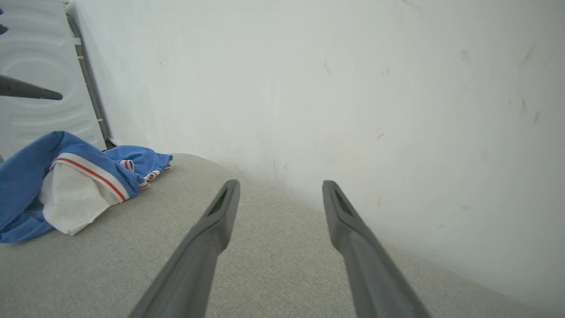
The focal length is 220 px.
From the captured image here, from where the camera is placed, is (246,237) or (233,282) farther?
(246,237)

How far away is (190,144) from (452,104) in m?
0.761

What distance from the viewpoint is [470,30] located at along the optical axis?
0.826 ft

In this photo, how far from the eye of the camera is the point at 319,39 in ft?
1.232

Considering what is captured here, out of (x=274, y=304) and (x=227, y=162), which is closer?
(x=274, y=304)

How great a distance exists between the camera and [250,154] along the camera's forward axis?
1.991ft

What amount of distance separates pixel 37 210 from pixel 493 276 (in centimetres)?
70.2

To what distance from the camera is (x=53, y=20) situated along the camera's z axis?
1.016 metres

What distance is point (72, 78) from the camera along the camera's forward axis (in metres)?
1.153

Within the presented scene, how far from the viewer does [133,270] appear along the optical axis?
0.239 metres

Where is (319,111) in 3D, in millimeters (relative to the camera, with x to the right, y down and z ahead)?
(76, -91, 425)

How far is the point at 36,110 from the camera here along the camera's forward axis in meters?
1.079

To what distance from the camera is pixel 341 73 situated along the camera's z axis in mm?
372

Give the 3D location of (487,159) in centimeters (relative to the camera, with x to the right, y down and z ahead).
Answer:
(28.1, 0.2, 28.5)

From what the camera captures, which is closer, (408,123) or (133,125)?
(408,123)

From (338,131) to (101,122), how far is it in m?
1.555

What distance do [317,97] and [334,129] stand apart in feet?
0.228

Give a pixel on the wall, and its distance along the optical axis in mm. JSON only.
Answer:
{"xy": [352, 88], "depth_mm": 369}
